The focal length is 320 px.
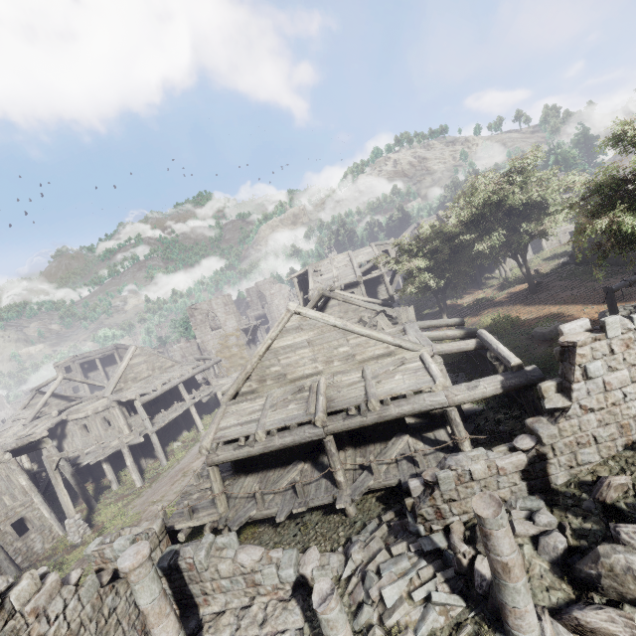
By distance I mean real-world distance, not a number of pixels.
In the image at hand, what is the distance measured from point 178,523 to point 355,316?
1838 centimetres

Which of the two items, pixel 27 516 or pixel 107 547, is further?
pixel 27 516

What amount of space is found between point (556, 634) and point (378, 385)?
272 inches

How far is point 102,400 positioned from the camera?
23.7 m

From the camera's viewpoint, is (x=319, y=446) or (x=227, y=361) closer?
(x=319, y=446)

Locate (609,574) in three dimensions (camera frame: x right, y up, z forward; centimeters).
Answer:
(509, -448, 555)

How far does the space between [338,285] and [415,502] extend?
2187 centimetres

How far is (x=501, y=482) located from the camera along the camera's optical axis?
8.10 metres

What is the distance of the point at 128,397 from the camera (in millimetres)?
23078

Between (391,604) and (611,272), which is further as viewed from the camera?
(611,272)

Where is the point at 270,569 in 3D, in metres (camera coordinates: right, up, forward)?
(-1.34, -7.15, 9.03)

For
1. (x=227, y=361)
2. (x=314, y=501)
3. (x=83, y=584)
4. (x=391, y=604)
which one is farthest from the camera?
(x=227, y=361)

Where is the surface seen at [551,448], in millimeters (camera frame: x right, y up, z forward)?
(5817, -3262, 7938)

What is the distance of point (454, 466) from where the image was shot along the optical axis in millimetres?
8188

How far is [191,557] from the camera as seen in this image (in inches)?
361

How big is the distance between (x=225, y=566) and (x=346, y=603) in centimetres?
352

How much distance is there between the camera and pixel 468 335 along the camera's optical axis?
14211 mm

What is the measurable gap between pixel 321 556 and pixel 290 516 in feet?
10.9

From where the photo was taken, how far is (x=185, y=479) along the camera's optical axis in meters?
19.2

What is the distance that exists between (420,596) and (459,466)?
2932 mm

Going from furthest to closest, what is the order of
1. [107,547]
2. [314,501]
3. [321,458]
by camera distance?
[321,458] → [314,501] → [107,547]

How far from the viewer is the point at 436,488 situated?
27.0ft

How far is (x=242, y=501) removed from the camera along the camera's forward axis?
12.0m
